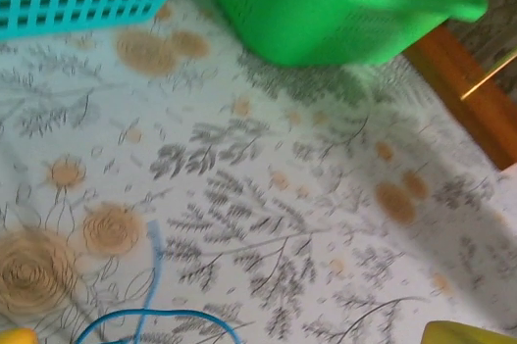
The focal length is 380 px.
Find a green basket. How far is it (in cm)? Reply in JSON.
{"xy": [300, 18], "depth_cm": 27.0}
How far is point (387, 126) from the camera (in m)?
0.355
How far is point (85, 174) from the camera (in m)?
0.200
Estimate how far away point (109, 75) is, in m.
0.242
